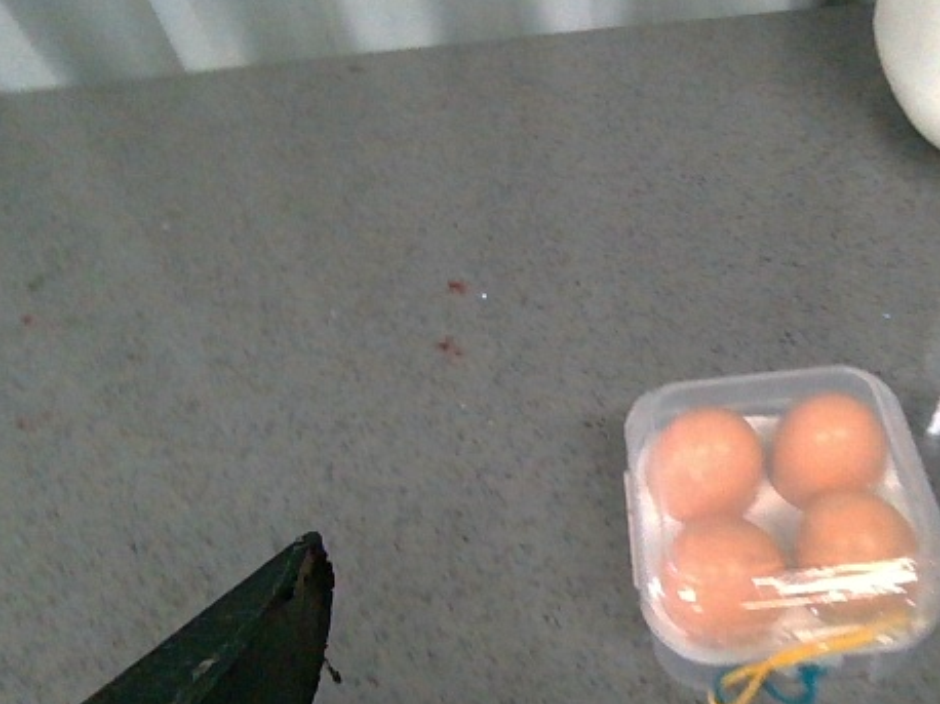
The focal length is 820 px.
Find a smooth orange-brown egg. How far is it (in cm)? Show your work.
Position in the image: (713, 596)
Endpoints: (722, 518), (722, 643)
Span in the image = 643 - 518 = 125 px
Real span ~ 3.9 cm
Depth = focal length * real span / span in the image = 820 * 3.9 / 125 = 25.6 cm
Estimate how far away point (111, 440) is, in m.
0.387
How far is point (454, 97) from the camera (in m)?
0.582
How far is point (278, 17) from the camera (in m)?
0.616
